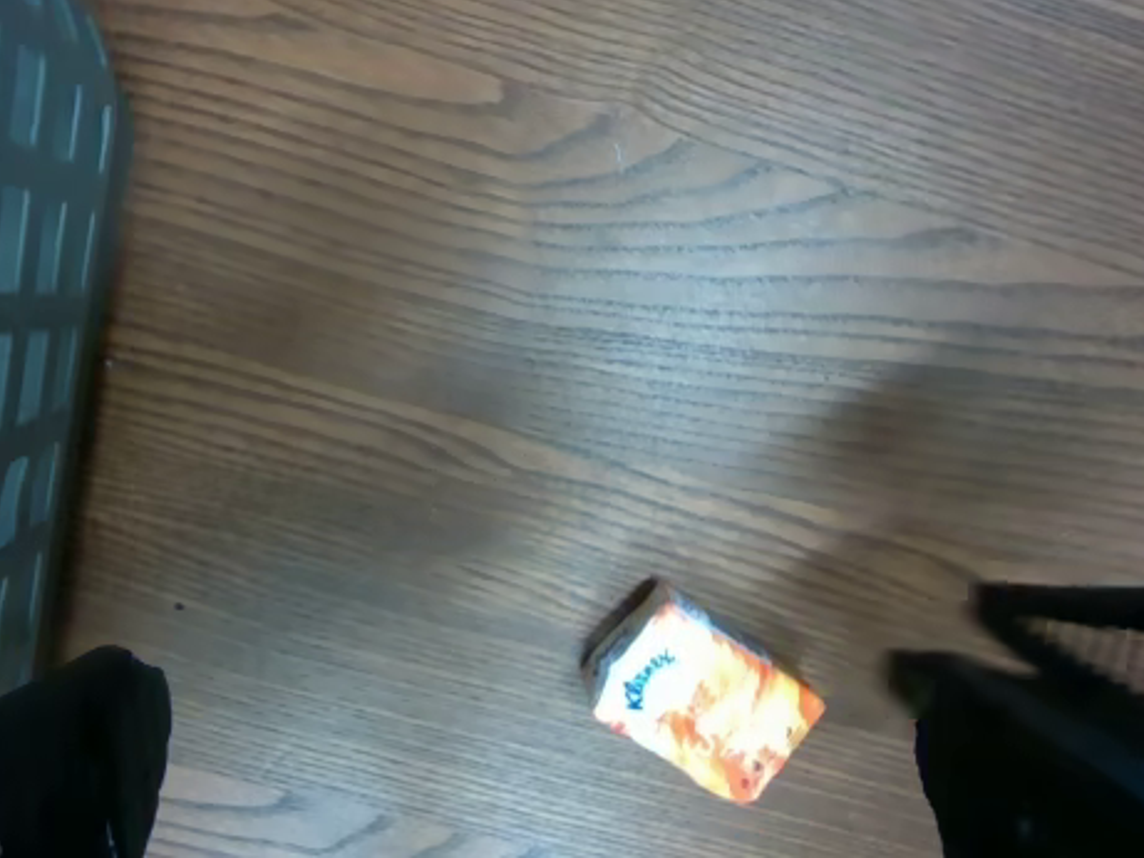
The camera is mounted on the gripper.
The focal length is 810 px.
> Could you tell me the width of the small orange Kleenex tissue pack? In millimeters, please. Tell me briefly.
About 52 mm, judging by the image.
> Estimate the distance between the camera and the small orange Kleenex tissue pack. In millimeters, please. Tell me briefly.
Looks like 294 mm.
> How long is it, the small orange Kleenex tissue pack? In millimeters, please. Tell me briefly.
Maybe 81 mm.
